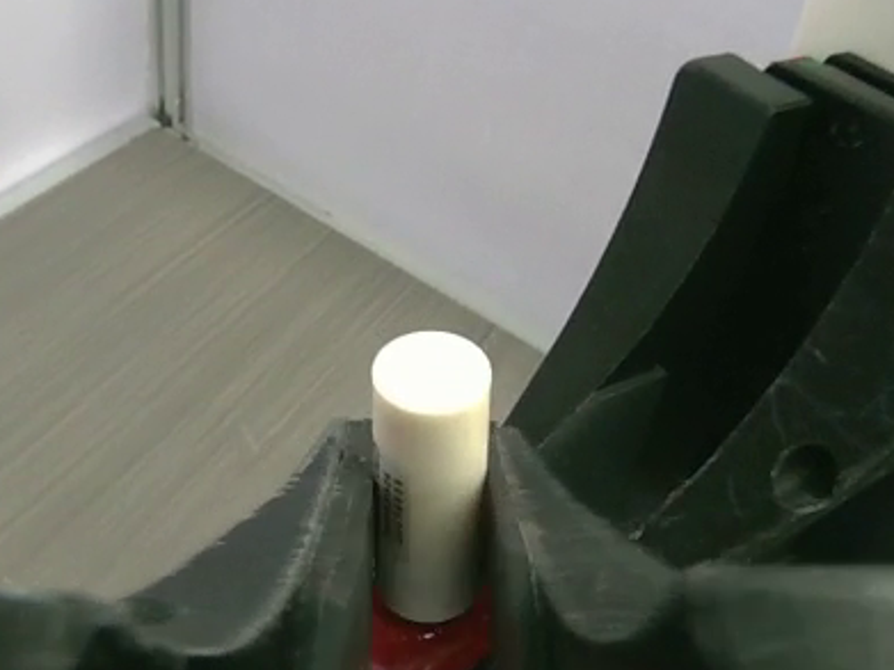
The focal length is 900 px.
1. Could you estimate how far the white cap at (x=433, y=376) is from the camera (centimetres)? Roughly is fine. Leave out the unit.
11
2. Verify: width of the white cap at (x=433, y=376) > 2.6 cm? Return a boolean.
false
